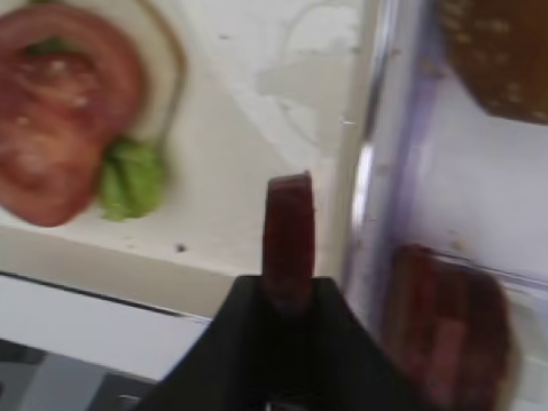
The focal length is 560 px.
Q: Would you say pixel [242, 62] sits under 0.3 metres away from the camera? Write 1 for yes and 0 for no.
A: 1
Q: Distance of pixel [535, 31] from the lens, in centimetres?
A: Approx. 11.7 centimetres.
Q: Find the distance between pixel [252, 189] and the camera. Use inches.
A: Approx. 9.4 inches.
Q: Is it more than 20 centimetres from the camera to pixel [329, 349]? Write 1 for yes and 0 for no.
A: 0
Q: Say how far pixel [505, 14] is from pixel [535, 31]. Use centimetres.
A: Approx. 0.9 centimetres.
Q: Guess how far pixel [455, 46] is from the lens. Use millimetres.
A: Approx. 149 millimetres.
